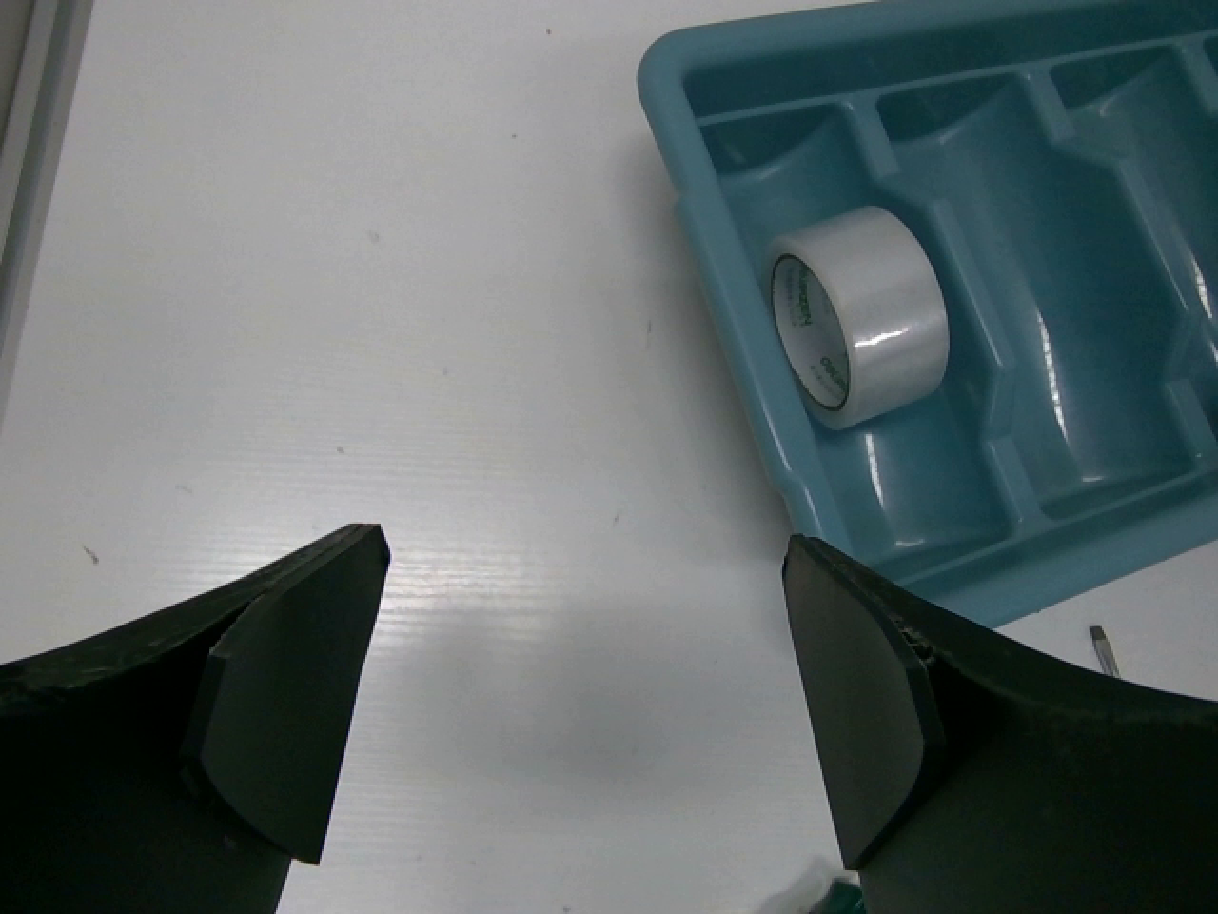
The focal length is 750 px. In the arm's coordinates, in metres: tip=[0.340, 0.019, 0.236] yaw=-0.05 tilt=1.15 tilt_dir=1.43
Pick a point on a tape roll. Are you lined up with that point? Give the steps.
Tape roll: pixel (861, 315)
Where the gripper would land if lowered vertically: (510, 615)
Offset right in the picture ≈ 0.141 m
Offset up in the picture ≈ 0.125 m
Picture right, in the arm's axes = (cos(yaw), sin(yaw)) = (cos(-0.05), sin(-0.05)) = (0.999, -0.050)
Picture up, in the arm's axes = (-sin(yaw), cos(yaw)) = (0.050, 0.999)
Move = offset right * picture right + offset up * picture up = 0.141 * (0.999, -0.050) + 0.125 * (0.050, 0.999) = (0.147, 0.118) m
New position = tip + move = (0.340, 0.019) + (0.147, 0.118) = (0.487, 0.137) m
Distance to move = sqrt(0.147^2 + 0.118^2) = 0.189 m
Lined up (within 0.02 m)? 0.189 >= 0.02, so no
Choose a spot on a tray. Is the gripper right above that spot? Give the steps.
Tray: pixel (670, 99)
Where the gripper would land if lowered vertically: (510, 615)
Offset right in the picture ≈ 0.058 m
Offset up in the picture ≈ 0.226 m
Picture right, in the arm's axes = (cos(yaw), sin(yaw)) = (cos(-0.05), sin(-0.05)) = (0.999, -0.050)
Picture up, in the arm's axes = (-sin(yaw), cos(yaw)) = (0.050, 0.999)
Move = offset right * picture right + offset up * picture up = 0.058 * (0.999, -0.050) + 0.226 * (0.050, 0.999) = (0.069, 0.223) m
New position = tip + move = (0.340, 0.019) + (0.069, 0.223) = (0.409, 0.242) m
Distance to move = sqrt(0.069^2 + 0.223^2) = 0.233 m
Lined up (within 0.02 m)? 0.233 >= 0.02, so no
